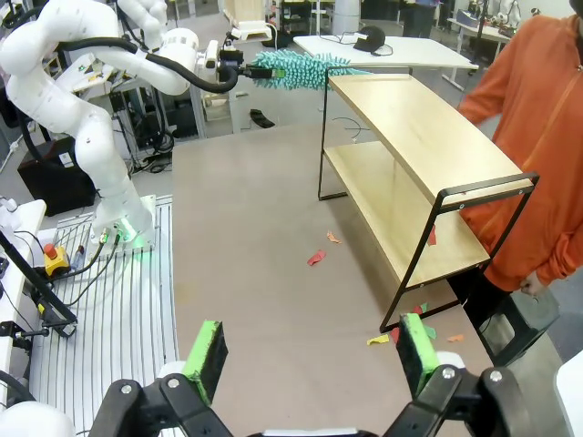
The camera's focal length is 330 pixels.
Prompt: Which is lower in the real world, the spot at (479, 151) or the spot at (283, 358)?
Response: The spot at (283, 358) is lower.

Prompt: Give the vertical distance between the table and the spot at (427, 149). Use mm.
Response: Its height is 337mm.

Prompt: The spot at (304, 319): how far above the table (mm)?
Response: It's 0mm up.

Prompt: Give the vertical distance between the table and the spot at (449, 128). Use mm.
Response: It's 335mm up.

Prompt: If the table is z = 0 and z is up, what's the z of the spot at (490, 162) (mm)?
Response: It's 335mm up.

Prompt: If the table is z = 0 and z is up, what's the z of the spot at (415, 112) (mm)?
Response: It's 337mm up.

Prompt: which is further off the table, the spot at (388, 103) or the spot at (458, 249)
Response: The spot at (388, 103) is higher.

